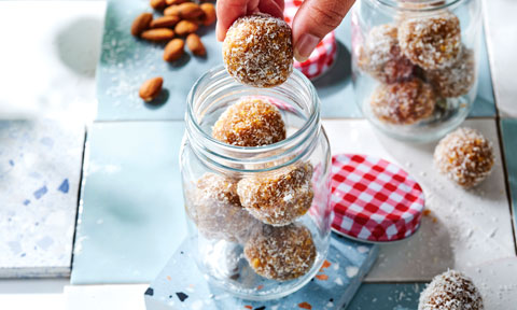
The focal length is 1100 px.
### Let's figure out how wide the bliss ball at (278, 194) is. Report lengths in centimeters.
3.8

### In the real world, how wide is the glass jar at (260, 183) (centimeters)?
7.8

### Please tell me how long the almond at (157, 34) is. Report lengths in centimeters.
2.4

